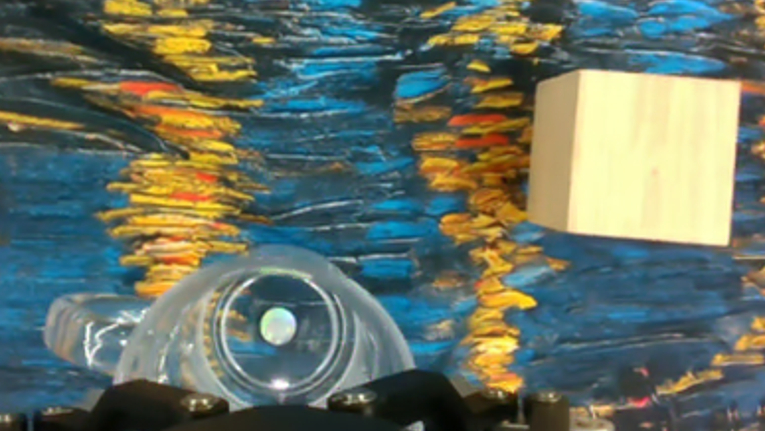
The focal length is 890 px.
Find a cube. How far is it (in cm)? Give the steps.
Pixel: (635, 133)
Edges: (533, 148), (734, 163)
Size in the image = √((734 − 533)² + (163 − 148)²) = 202 px
Physical size ≈ 7.5 cm
Distance = focal length × physical size ÷ size in the image = 890 × 7.5 ÷ 202 = 33.0 cm
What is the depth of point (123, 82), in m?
0.388
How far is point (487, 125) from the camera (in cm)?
38.7
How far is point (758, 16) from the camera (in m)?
0.388
